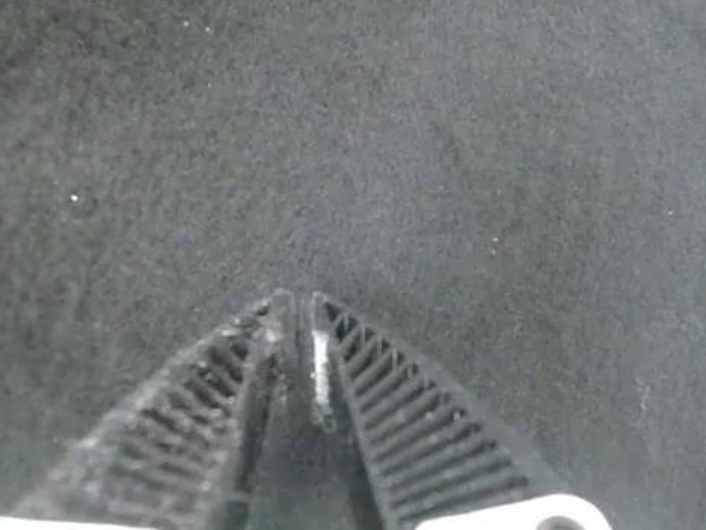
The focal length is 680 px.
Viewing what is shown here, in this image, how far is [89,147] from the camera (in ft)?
0.486

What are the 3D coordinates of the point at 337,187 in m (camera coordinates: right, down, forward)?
(-0.004, -0.019, 0.166)

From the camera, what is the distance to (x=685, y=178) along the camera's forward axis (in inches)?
7.98

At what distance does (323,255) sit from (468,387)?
49 millimetres

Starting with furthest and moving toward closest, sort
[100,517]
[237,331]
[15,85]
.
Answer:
[15,85]
[237,331]
[100,517]

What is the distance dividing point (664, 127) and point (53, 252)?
17.0cm

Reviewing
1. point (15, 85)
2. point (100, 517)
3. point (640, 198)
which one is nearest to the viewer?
point (100, 517)

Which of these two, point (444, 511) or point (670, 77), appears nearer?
point (444, 511)

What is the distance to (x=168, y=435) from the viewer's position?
0.315 feet

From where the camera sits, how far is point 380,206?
6.67 inches

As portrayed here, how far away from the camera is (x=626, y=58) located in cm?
20.0

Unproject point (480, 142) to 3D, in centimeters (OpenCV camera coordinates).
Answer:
(3.4, -3.3, 18.1)

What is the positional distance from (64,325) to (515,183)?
11.6cm

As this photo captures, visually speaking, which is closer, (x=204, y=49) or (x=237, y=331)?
(x=237, y=331)

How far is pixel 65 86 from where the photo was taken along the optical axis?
148mm

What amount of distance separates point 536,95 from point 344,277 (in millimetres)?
76

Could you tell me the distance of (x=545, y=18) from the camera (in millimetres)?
192

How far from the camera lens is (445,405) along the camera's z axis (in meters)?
0.104

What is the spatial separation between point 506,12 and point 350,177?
68mm

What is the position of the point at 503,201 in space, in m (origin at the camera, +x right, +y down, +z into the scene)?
(0.040, -0.017, 0.181)

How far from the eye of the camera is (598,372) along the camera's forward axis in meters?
0.186

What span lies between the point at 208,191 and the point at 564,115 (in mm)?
102

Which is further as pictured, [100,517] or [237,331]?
[237,331]
